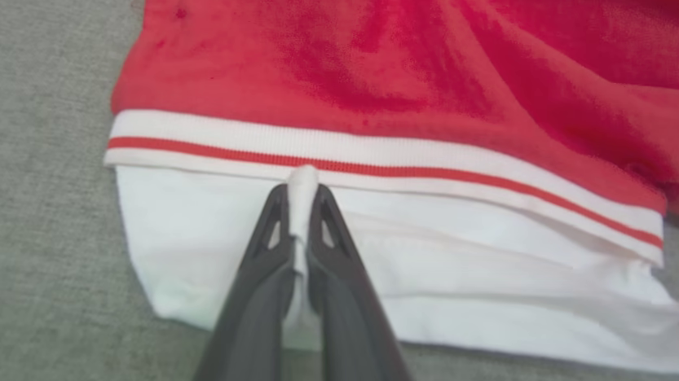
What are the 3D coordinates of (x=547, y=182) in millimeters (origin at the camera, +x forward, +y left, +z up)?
(127, -63, 3)

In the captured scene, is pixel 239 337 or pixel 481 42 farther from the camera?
pixel 481 42

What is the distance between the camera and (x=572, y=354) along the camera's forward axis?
110 millimetres

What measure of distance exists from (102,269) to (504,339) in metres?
0.10

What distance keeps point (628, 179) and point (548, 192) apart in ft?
0.11

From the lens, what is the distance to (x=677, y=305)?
0.12 metres

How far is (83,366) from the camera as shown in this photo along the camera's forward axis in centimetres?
8.6

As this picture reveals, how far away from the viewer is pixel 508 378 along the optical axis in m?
0.11

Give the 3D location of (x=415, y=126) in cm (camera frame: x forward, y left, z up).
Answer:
(12.9, -2.4, 2.1)

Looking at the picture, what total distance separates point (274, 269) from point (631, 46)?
14.5cm

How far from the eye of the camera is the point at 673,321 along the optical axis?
0.12 m

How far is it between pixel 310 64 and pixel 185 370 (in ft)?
0.32

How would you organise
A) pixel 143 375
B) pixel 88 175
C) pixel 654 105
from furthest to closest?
pixel 654 105 → pixel 88 175 → pixel 143 375

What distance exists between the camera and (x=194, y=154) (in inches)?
4.55

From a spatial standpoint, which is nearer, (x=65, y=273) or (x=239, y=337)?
(x=239, y=337)

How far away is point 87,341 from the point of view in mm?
89

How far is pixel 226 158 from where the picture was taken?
0.12m
